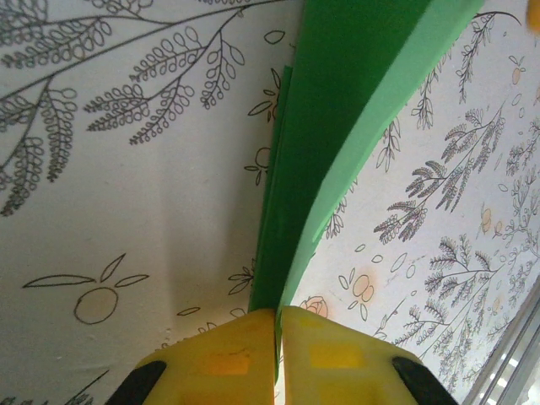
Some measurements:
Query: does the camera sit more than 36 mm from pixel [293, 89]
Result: yep
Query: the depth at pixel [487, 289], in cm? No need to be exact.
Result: 19 cm
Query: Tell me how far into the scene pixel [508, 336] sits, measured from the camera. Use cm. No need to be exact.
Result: 23 cm
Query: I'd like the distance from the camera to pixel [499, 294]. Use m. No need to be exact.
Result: 0.21 m
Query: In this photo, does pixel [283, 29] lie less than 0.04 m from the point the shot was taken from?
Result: nope
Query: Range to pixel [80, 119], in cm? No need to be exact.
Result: 6 cm
